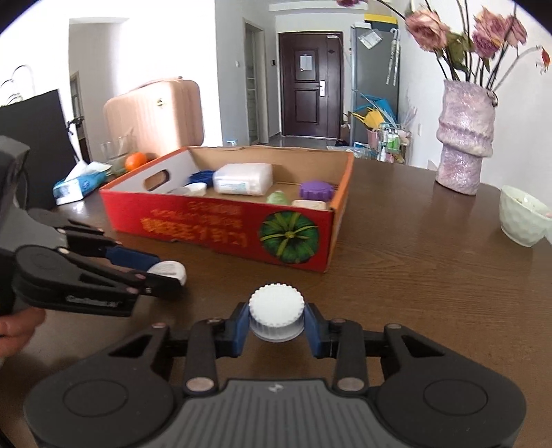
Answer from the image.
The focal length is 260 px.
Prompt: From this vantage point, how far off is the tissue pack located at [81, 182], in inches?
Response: I'd say 18.8 in.

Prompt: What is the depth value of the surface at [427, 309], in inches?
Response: Roughly 8.0 in from the viewpoint.

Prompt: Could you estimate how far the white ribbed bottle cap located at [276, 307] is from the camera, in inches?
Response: It's roughly 5.7 in from the lens.

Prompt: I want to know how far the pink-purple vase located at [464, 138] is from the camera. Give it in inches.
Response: Close to 14.7 in.

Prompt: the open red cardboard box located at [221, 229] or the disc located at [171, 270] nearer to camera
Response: The disc is nearer.

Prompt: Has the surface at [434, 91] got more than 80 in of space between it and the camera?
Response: no

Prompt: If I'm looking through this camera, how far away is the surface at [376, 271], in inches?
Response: Roughly 9.9 in from the viewpoint.

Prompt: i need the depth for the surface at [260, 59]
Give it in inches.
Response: That's 128.8 in.

